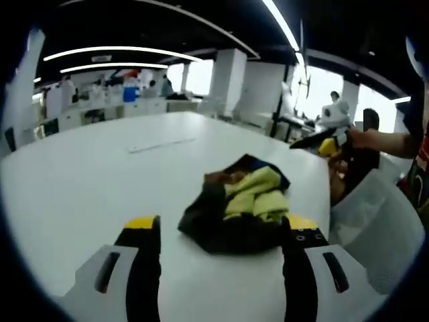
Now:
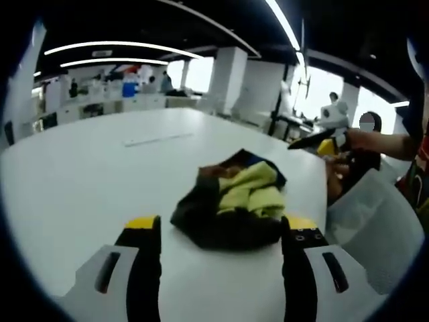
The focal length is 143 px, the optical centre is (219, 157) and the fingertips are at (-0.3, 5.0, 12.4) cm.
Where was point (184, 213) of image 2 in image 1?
[192, 220]
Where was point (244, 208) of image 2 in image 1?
[249, 213]
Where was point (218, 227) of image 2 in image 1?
[225, 232]
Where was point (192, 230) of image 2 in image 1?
[200, 236]
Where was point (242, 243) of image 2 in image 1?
[248, 247]
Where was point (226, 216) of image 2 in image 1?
[233, 221]
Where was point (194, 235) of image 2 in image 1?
[201, 240]
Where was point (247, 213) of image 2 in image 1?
[253, 218]
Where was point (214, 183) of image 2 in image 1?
[220, 189]
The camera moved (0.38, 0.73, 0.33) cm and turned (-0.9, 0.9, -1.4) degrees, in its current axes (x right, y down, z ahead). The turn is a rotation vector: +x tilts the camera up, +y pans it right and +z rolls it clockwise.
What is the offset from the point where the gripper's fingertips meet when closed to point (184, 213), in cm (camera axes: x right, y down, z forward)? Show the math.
Same point in image 1: (192, 220)
Lens distortion: small
Corrected for the turn = (192, 220) rotated by (0.9, -0.9, 1.4) degrees = (188, 217)
Parallax in x = 188 − 184 = 4 px, too small to triangulate
Depth by eye ≈ 18.4 cm
Right of the camera ≈ -4.9 cm
Down from the camera ≈ 7.8 cm
From the fingertips = (right, down, depth) − fingertips = (-4.9, 7.8, 18.4) − (-0.3, 5.0, 12.4) = (-4.6, 2.8, 6.0) cm
Is that point where the fingertips would close? no
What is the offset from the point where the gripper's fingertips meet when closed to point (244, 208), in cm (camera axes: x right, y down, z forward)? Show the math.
Same point in image 1: (249, 213)
Lens distortion: small
Corrected for the turn = (249, 213) rotated by (0.9, -0.9, 1.4) degrees = (245, 211)
Parallax in y = 211 − 208 = 3 px, too small to triangulate
Depth by eye ≈ 21.7 cm
Right of the camera ≈ 3.9 cm
Down from the camera ≈ 8.2 cm
From the fingertips = (right, down, depth) − fingertips = (3.9, 8.2, 21.7) − (-0.3, 5.0, 12.4) = (4.2, 3.2, 9.3) cm
Is that point where the fingertips would close? no
